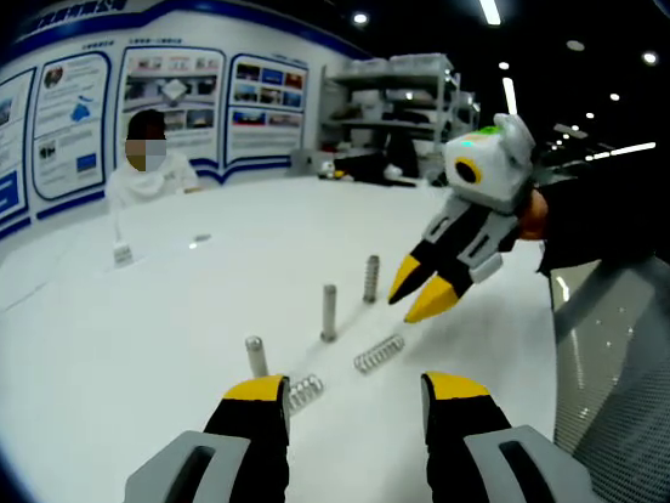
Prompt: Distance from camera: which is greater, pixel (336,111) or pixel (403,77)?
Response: pixel (336,111)

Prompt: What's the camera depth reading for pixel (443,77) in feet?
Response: 6.0 feet

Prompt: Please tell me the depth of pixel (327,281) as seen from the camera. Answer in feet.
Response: 1.1 feet

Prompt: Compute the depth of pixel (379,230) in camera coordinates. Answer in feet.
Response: 1.9 feet

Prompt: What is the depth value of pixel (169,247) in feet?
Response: 1.4 feet

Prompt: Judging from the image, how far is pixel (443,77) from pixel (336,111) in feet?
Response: 4.7 feet

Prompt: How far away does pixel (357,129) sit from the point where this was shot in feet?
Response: 9.5 feet

